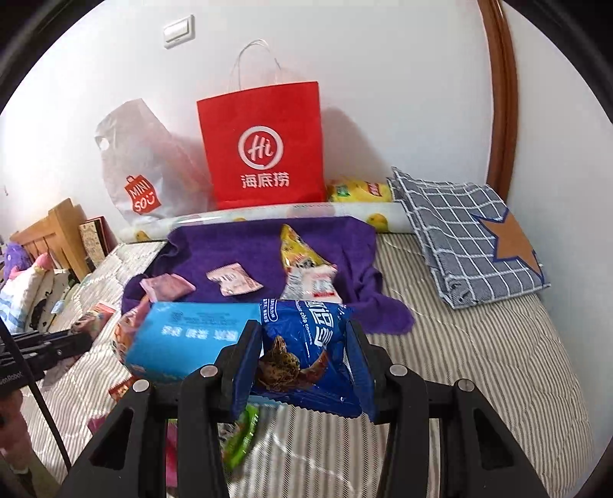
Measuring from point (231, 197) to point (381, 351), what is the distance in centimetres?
44.5

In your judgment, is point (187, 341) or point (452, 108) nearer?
point (187, 341)

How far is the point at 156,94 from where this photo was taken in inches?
15.79

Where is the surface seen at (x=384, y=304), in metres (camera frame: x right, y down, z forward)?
(0.088, 0.041, 0.243)

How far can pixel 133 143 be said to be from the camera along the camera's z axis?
0.325m

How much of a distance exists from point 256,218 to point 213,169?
0.473 feet

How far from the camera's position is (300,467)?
141 mm

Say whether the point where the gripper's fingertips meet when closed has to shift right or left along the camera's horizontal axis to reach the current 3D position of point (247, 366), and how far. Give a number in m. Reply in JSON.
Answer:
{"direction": "left", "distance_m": 0.023}

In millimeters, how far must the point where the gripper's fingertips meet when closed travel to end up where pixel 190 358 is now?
111

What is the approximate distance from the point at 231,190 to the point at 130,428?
46.1cm

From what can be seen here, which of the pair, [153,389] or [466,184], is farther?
[466,184]

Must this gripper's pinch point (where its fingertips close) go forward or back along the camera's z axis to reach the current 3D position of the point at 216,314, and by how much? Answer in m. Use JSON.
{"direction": "forward", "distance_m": 0.078}

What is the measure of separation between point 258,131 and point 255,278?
0.857 ft

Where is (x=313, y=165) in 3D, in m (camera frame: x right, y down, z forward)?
(0.019, -0.181, 0.398)

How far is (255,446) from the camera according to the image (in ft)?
0.517

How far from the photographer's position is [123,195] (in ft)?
1.370

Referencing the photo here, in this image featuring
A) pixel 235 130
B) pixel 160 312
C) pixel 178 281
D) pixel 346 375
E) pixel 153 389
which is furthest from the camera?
pixel 235 130

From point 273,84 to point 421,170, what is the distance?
0.404 meters

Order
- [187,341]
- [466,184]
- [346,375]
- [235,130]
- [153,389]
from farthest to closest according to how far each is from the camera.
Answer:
1. [466,184]
2. [235,130]
3. [187,341]
4. [346,375]
5. [153,389]

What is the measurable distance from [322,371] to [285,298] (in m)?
0.161

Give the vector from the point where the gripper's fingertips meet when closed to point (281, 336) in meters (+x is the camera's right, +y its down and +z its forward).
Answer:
(-0.011, -0.003, -0.022)

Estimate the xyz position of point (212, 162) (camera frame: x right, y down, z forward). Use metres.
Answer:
(-0.178, -0.206, 0.411)

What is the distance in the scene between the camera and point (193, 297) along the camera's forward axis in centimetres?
30.7

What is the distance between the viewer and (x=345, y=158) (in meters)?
0.503

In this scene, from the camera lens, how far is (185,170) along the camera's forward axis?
0.431 m

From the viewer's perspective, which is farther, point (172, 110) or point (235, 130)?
point (172, 110)

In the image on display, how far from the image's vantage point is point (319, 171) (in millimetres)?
404
